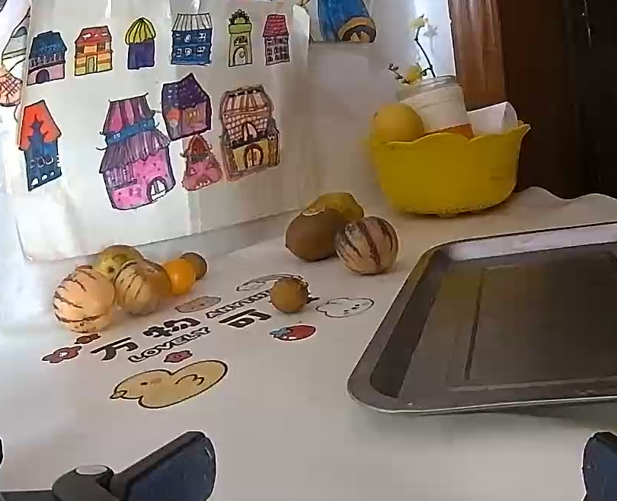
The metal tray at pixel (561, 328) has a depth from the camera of 12in.
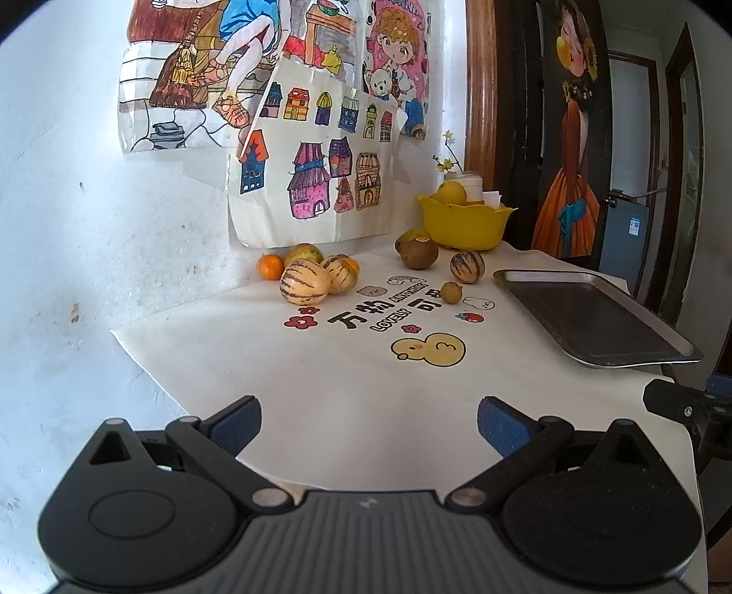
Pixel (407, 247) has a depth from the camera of 20in.
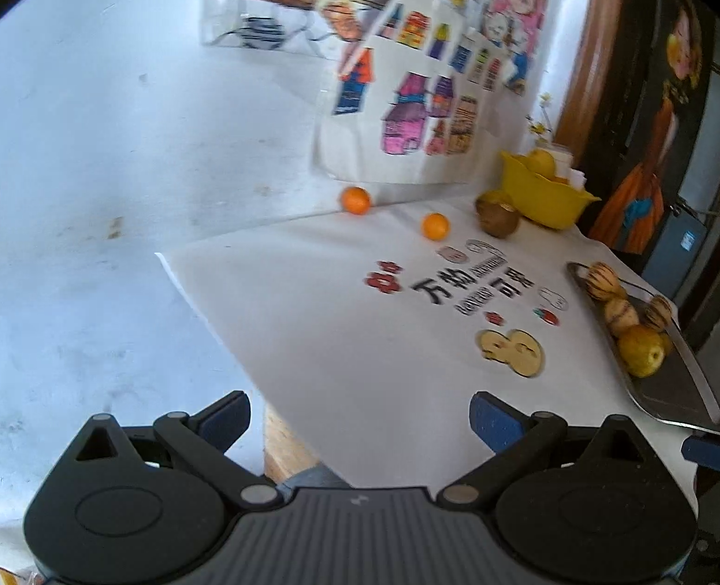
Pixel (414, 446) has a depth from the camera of 7in.
